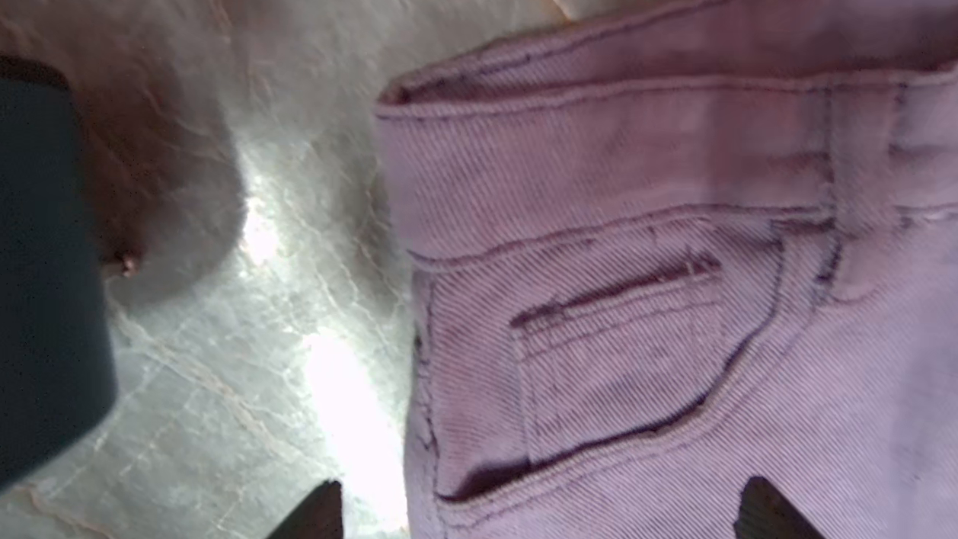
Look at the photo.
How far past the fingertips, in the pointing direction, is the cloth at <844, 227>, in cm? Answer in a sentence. Only counting the approach direction, the cloth at <844, 227> is forward of the fingertip plane by 4.8 centimeters.
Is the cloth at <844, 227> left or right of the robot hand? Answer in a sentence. The lateral correction needed for the cloth at <844, 227> is to the right.
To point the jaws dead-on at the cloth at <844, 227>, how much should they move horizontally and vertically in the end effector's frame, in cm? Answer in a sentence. The alignment correction needed for the cloth at <844, 227> in gripper coordinates is 7.5 centimeters to the right and 3.0 centimeters up.
